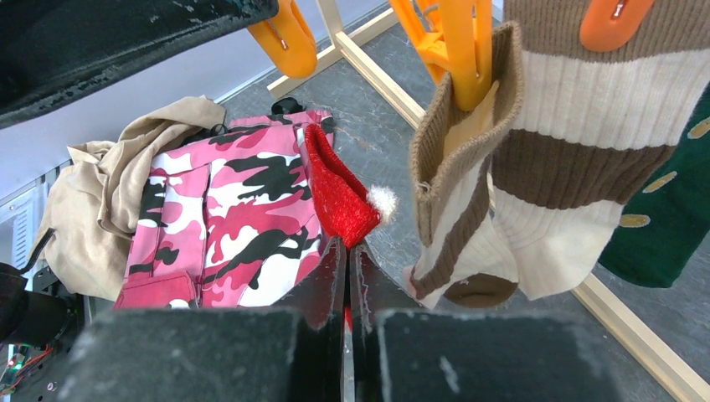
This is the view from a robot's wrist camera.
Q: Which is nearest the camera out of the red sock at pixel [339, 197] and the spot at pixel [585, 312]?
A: red sock at pixel [339, 197]
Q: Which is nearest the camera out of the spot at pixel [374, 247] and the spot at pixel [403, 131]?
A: spot at pixel [374, 247]
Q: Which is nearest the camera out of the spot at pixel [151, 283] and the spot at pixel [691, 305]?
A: spot at pixel [691, 305]
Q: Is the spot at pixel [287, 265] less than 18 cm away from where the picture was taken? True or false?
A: false
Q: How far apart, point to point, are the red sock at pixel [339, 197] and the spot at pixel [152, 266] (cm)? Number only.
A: 39.4
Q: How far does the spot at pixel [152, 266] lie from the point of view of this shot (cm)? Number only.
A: 44.3
